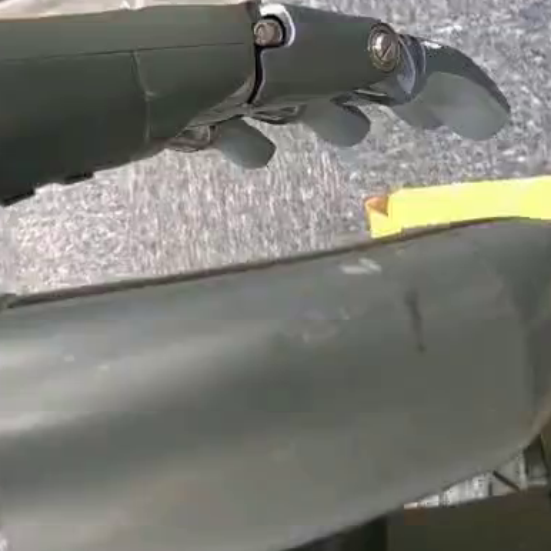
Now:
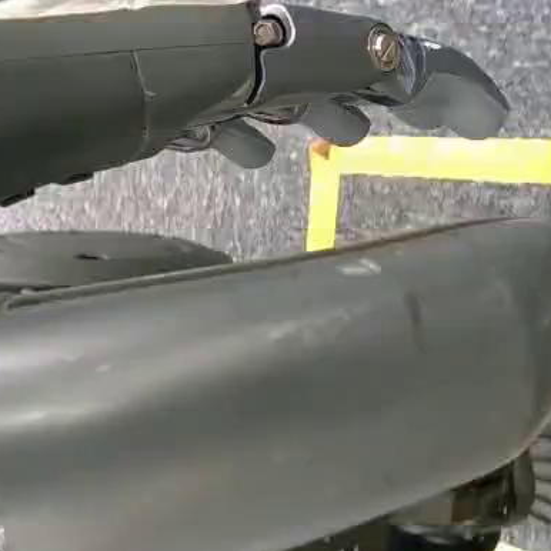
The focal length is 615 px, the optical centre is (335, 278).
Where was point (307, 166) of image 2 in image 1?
[366, 224]
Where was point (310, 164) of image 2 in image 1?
[369, 222]
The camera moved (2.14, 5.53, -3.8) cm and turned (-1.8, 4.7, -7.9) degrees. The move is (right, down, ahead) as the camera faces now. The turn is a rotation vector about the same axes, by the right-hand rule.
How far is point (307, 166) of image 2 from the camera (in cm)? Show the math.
In image 1: (366, 224)
Lens distortion: small
Corrected for the turn = (366, 224) rotated by (1.8, -4.7, 7.9) degrees = (324, 206)
Shift in y = 206 − 166 = 40 px
Pixels from centre = 206 − 278 = -72 px
Depth = (focal length × move down − pixels from centre × move ahead) ÷ shift = (615 × 5.53 − (-72) × (-3.8)) ÷ 40 = (3400.95 − 273.6) ÷ 40 = 3127.35 ÷ 40 = 78.2 cm
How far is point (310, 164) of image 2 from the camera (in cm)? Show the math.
In image 1: (369, 222)
Lens distortion: small
Corrected for the turn = (369, 222) rotated by (1.8, -4.7, 7.9) degrees = (327, 204)
Shift in y = 204 − 164 = 40 px
Pixels from centre = 204 − 278 = -74 px
Depth = (focal length × move down − pixels from centre × move ahead) ÷ shift = (615 × 5.53 − (-74) × (-3.8)) ÷ 40 = (3400.95 − 281.2) ÷ 40 = 3119.75 ÷ 40 = 78.0 cm
